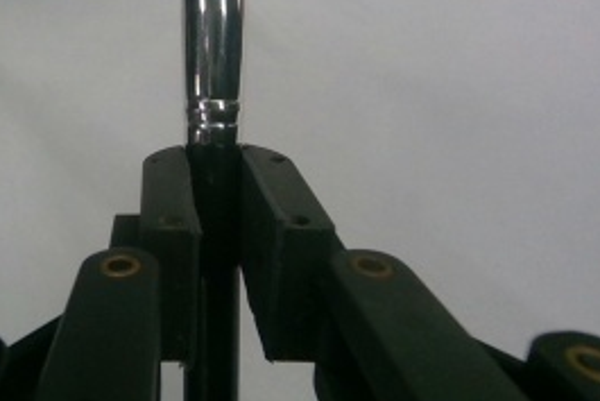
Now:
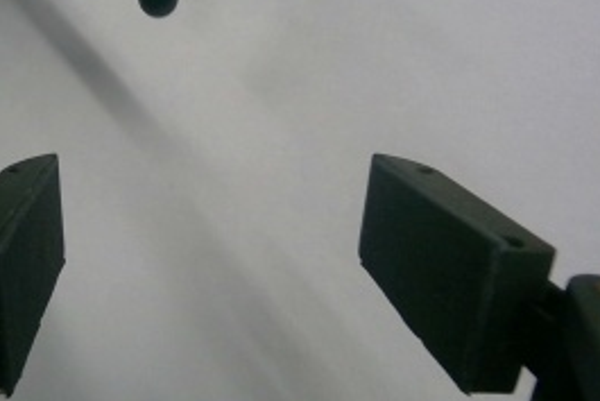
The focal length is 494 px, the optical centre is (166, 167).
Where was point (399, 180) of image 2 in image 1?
on the gripper
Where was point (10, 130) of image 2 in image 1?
out of view
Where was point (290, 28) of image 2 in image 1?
[110, 117]
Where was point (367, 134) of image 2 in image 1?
hidden
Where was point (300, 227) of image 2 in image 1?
hidden
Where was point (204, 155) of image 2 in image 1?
[38, 240]
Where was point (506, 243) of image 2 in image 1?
on the gripper
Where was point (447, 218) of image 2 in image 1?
on the gripper
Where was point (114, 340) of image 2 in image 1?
out of view
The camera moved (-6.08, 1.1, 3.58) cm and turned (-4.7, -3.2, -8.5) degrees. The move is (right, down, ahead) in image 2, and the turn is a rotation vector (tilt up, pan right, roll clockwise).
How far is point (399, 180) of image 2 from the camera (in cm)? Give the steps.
Match in image 1: it moves with the camera, so can't triangulate
Estimated depth ≈ 8.9 cm
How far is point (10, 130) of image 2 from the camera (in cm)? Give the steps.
Match in image 1: out of view, so can't triangulate
Estimated depth ≈ 19.5 cm
